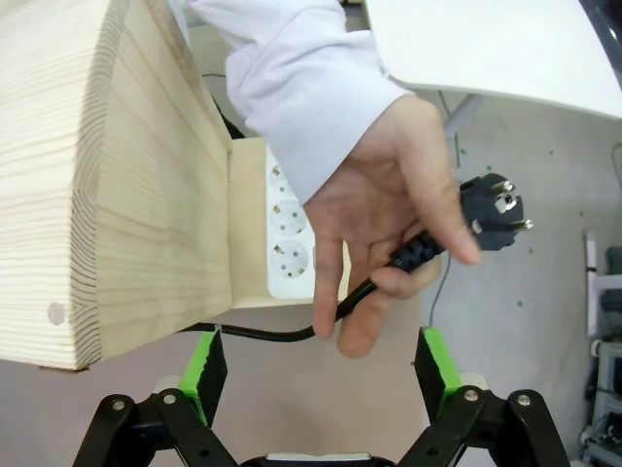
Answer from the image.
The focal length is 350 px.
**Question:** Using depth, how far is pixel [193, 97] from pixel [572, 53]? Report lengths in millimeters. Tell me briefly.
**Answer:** From pixel [193, 97] to pixel [572, 53] it is 764 millimeters.

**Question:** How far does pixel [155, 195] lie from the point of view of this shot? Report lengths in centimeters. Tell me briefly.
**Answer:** Pixel [155, 195] appears at a camera distance of 18 centimeters.

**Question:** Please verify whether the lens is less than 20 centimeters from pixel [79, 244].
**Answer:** yes

